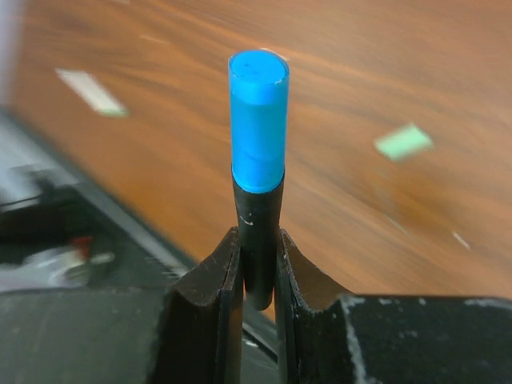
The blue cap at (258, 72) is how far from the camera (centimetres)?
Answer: It's 7 cm away.
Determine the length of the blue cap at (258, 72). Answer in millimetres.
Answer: 38 mm or so.
